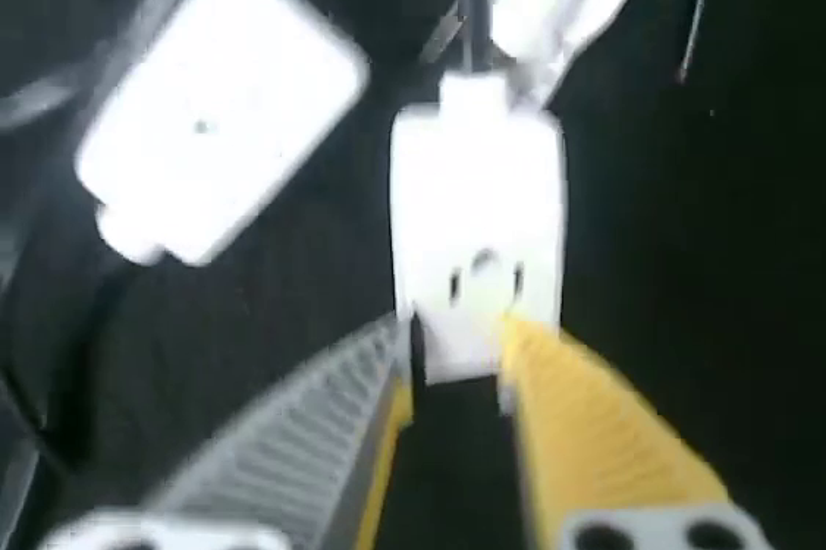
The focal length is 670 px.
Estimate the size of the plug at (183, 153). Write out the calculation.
Actual span ≈ 5.3 cm
Opposite edges: (111, 243), (306, 3)
Apparent span = √((306 − 111)² + (243 − 3)²) = 309 px
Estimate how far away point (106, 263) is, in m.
0.131
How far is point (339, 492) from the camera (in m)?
0.083
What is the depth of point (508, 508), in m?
0.154
